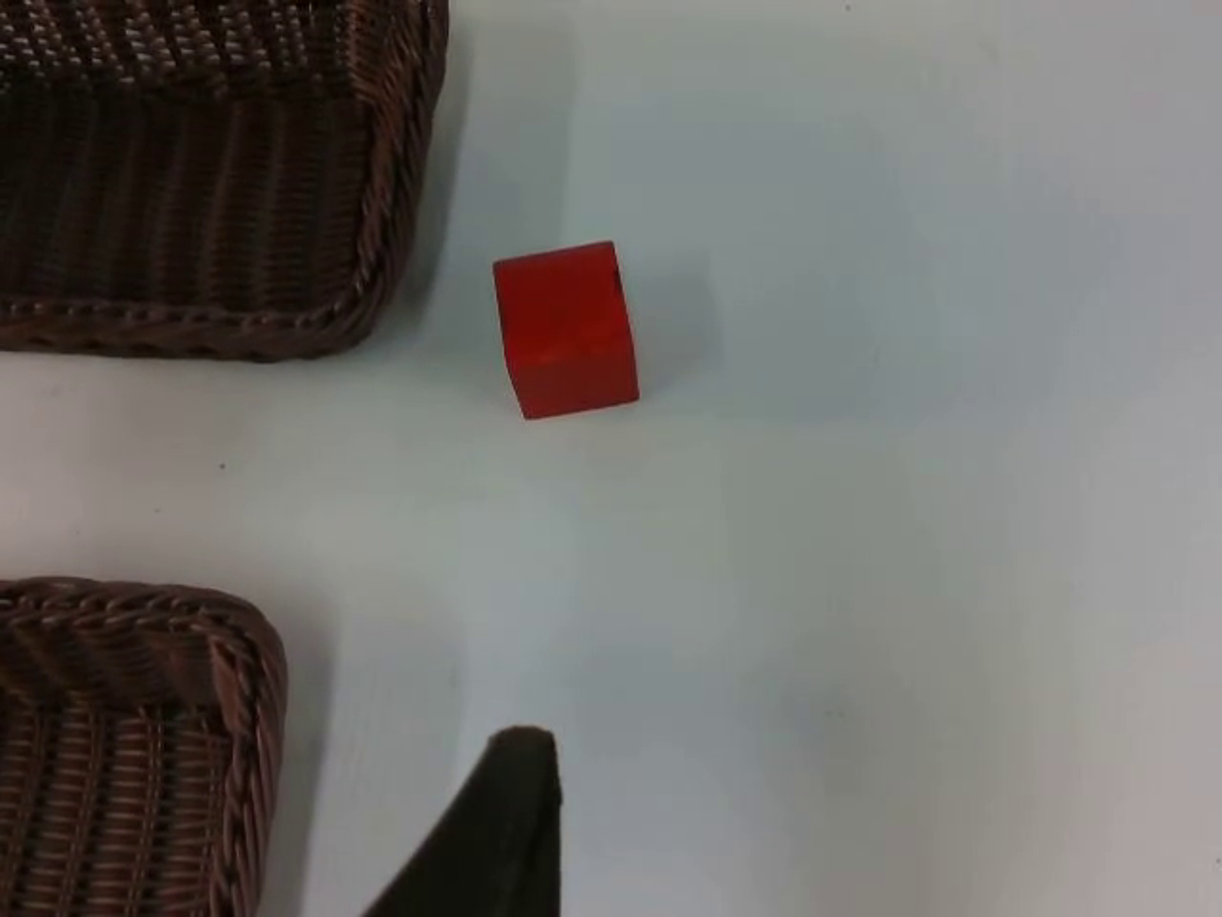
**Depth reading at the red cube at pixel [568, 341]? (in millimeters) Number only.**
443

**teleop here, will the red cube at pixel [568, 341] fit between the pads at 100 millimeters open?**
yes

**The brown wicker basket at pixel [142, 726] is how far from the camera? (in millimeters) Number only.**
437

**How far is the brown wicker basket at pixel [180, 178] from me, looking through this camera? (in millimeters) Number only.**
532

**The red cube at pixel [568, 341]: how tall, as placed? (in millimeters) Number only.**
49

